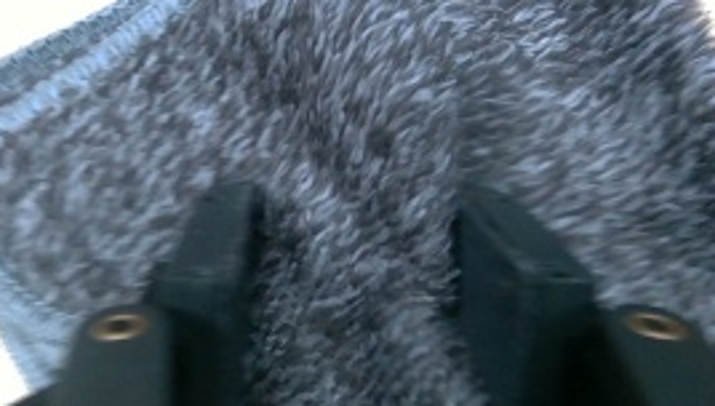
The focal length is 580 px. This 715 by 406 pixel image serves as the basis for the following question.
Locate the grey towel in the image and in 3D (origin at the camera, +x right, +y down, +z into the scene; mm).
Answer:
[377, 73], at (3, -21, 94)

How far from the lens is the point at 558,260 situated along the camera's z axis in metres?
0.075

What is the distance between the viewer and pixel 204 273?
6.9 cm

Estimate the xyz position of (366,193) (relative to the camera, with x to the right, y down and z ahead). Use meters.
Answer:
(0.001, -0.002, 0.094)

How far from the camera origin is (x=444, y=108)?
93mm

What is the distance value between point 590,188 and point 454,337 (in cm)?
3.4

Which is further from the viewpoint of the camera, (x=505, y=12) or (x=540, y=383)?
(x=505, y=12)

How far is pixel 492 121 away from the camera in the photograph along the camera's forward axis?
3.84 inches

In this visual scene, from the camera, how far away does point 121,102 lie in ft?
0.311

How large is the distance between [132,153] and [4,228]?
0.023m

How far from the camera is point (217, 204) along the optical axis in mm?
86

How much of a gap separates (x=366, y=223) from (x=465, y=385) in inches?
1.10

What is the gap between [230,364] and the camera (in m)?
0.071

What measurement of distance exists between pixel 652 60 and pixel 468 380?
2.37 inches

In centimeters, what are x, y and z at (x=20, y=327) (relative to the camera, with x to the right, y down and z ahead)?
(-5.2, 1.9, 8.4)

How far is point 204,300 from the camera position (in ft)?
0.222
